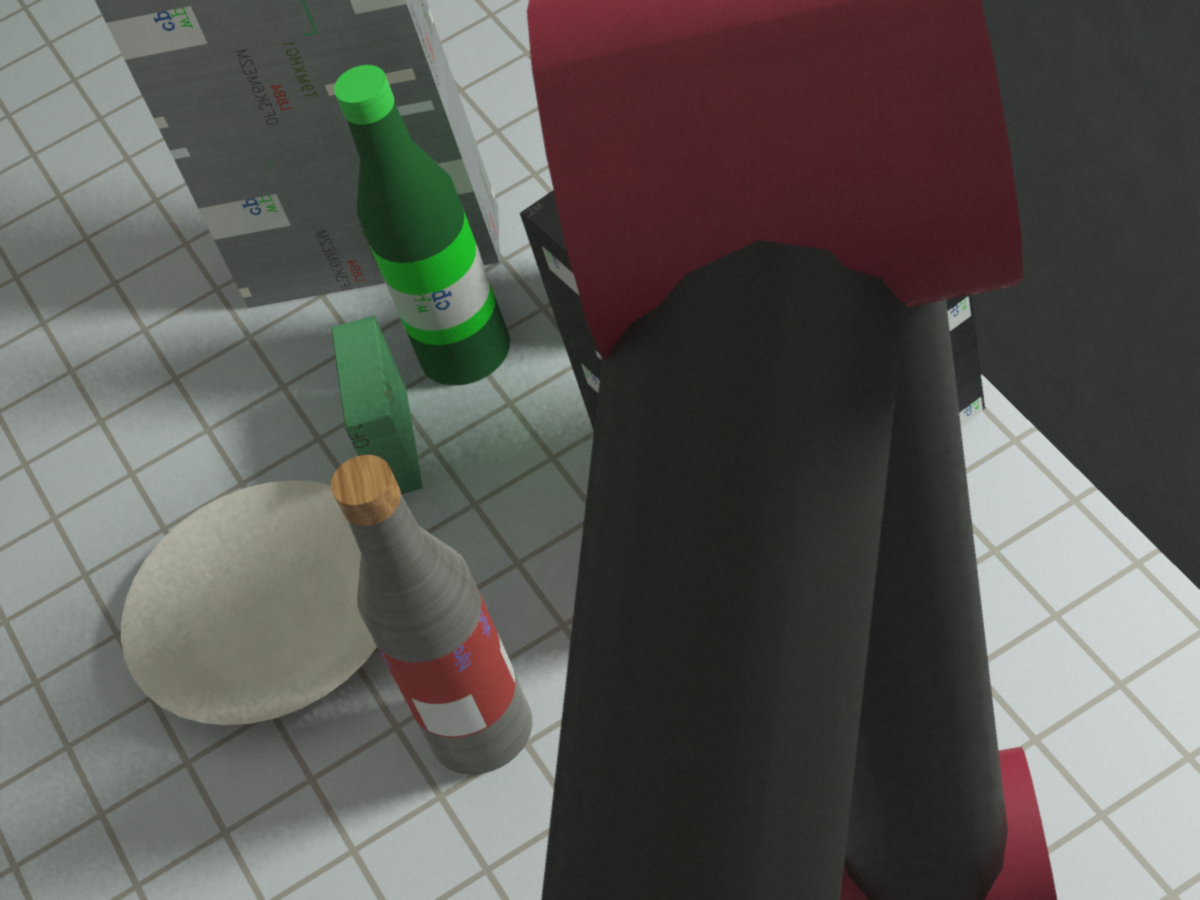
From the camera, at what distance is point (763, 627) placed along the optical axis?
505 millimetres

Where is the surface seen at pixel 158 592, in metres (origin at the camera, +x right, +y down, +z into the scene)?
(-0.264, 0.085, 1.350)

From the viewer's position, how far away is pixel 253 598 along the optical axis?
4.414 ft

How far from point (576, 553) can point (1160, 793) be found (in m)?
0.363

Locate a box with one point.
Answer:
(375,400)

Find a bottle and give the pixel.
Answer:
(431,627)

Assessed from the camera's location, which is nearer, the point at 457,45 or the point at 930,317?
the point at 930,317

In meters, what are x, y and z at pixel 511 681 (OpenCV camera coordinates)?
(-0.048, 0.125, 1.216)

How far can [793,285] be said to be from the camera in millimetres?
506

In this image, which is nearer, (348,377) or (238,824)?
(238,824)

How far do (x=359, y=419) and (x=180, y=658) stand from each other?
0.175m

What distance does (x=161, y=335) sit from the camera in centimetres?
150.5

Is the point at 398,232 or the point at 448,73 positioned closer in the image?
the point at 398,232

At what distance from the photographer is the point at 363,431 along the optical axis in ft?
4.351

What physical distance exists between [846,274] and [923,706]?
28.0cm

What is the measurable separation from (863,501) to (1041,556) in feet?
2.484

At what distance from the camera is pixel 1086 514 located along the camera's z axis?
1262 mm

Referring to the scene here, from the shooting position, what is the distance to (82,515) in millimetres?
1421

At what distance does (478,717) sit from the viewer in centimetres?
120.1
